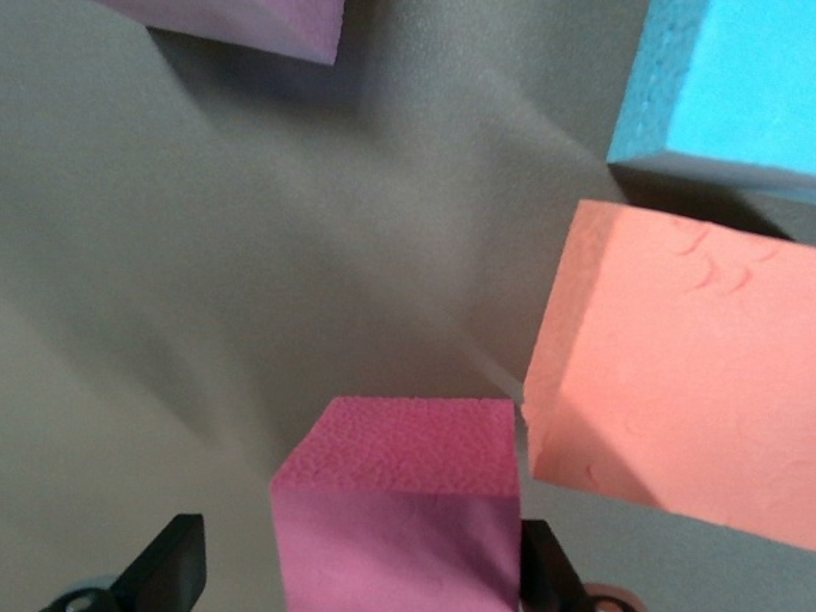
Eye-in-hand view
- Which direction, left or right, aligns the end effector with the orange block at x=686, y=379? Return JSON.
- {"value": "right"}
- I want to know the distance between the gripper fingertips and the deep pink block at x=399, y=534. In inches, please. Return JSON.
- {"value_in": 1.7}
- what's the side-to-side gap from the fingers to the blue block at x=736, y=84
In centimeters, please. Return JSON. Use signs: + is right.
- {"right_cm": 6.8}
